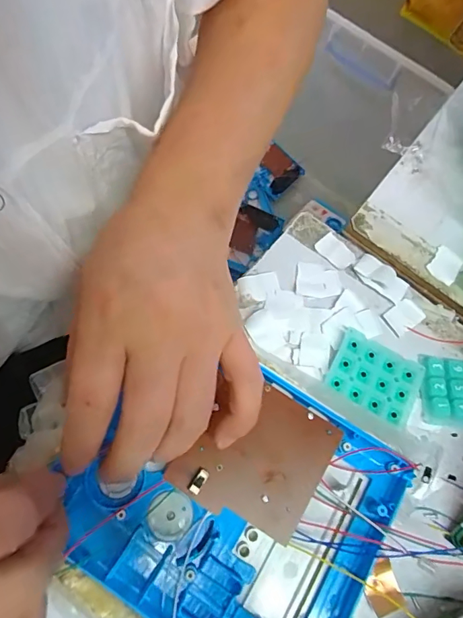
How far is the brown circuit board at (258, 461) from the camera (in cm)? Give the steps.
Endpoints: (170, 462), (294, 531)
Actual size ≈ 7.7 cm
Size in the image = √((294 - 170)² + (531 - 462)²) = 142 px
Focal length ≈ 440 px
Distance from the camera = focal length × actual size / size in the image = 440 × 7.7 / 142 = 23.9 cm
